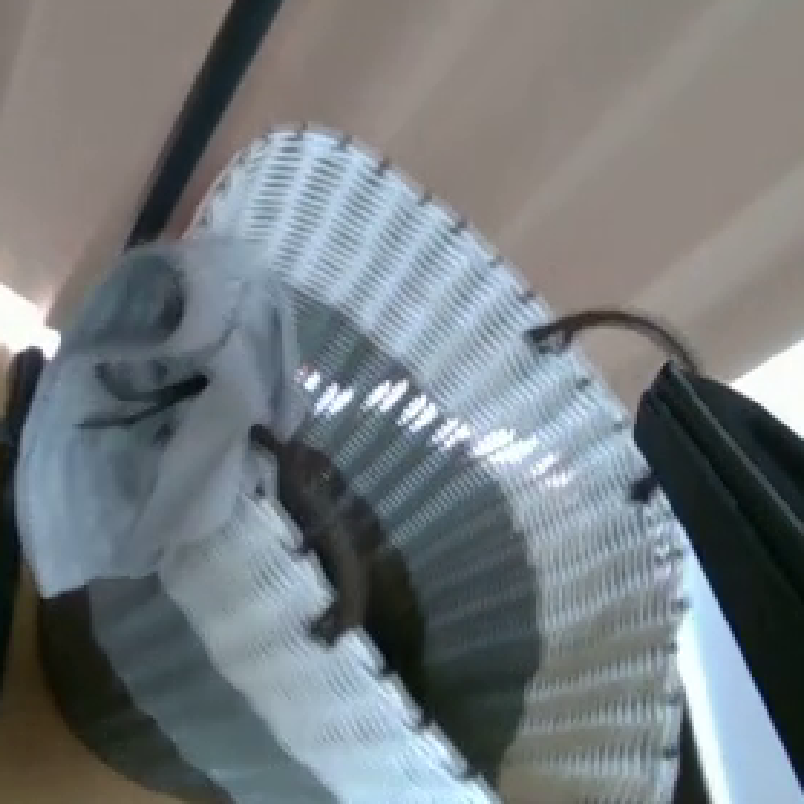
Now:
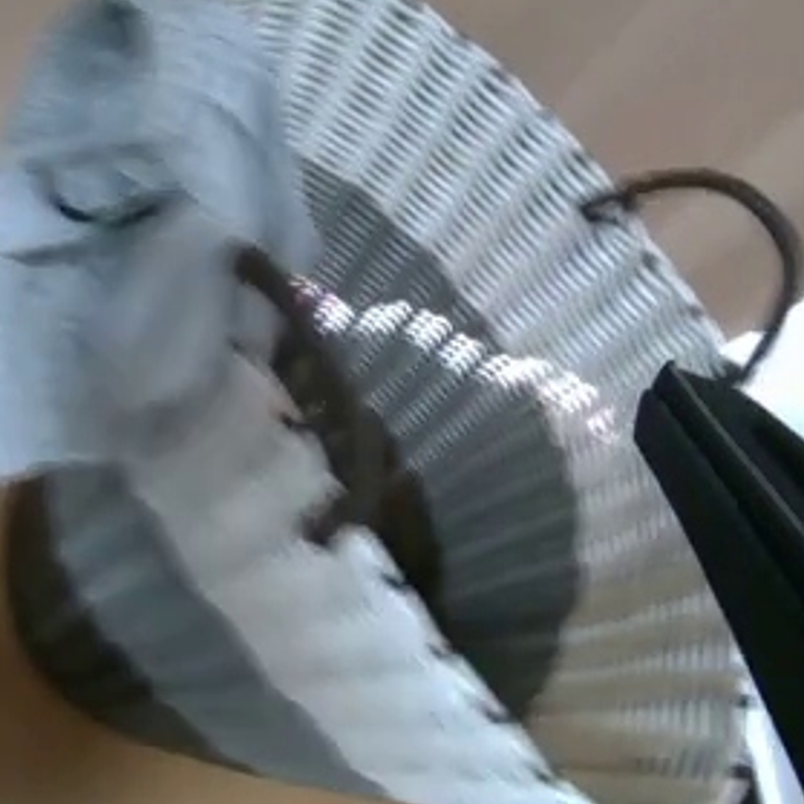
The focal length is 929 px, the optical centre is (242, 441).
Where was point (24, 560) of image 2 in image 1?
[64, 647]
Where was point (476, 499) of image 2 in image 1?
[453, 573]
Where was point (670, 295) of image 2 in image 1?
[599, 412]
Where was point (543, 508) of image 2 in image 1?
[509, 582]
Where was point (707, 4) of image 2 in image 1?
[632, 143]
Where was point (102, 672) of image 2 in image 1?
[128, 736]
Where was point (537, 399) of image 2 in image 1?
[502, 487]
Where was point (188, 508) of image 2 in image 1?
[211, 606]
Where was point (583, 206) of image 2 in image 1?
[527, 335]
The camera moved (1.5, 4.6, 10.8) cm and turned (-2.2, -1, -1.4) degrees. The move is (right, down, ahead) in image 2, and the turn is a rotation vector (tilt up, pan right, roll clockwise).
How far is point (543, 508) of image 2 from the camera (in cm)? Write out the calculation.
Same point in image 1: (509, 582)
Lens distortion: small
With the camera's turn undone = (509, 582) rotated by (2.2, 1, 1.4) degrees = (522, 553)
Shift in y = 553 - 508 = 45 px
Pixels from centre = 553 - 441 = 112 px
Depth = (focal length × move down - pixels from centre × move ahead) / shift = (929 × 4.6 - 112 × 10.8) / 45 = (4273.4 - 1209.6) / 45 = 3063.8 / 45 = 68.1 cm
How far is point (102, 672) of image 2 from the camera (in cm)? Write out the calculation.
Same point in image 1: (128, 736)
Lens distortion: small
With the camera's turn undone = (128, 736) rotated by (2.2, 1, 1.4) degrees = (139, 694)
Shift in x = 139 - 102 = 37 px
Pixels from centre = 139 - 242 = -103 px
Depth = (focal length × move right - pixels from centre × move ahead) / shift = (929 × 1.5 - (-103) × 10.8) / 37 = (1393.5 - (-1112.4)) / 37 = 2505.9 / 37 = 67.7 cm
